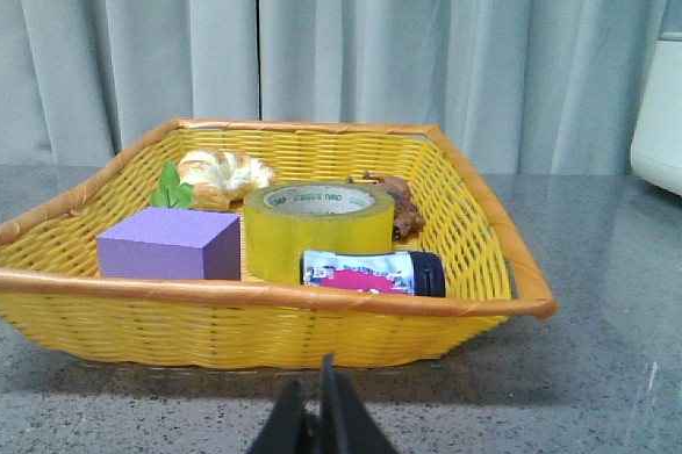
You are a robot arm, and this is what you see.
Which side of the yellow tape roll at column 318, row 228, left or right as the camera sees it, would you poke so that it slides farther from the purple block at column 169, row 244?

left

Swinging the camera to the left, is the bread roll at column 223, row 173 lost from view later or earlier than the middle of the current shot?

later

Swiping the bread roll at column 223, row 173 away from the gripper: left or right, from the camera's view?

left

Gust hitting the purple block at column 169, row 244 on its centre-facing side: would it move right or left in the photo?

left

